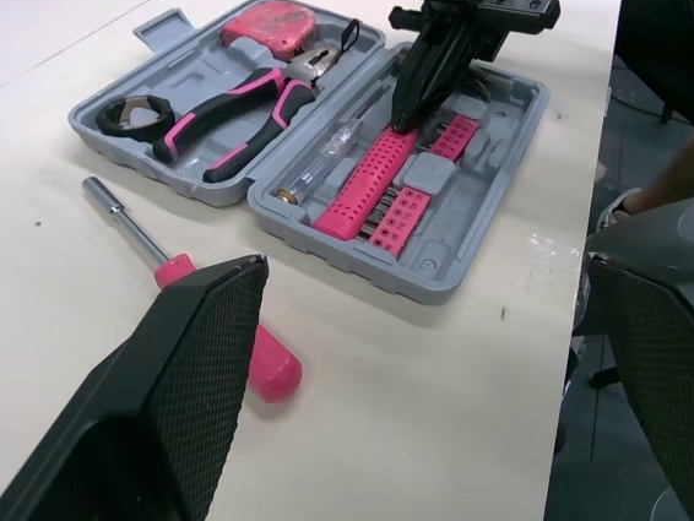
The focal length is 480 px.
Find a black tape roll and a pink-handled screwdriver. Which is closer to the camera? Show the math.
Black tape roll: pixel (113, 119), depth ~ 29.0 cm
Pink-handled screwdriver: pixel (276, 368), depth ~ 18.7 cm
Compare the depths: 18.7 < 29.0
Answer: pink-handled screwdriver
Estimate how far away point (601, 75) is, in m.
0.378
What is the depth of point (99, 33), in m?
0.388
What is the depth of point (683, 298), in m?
0.071
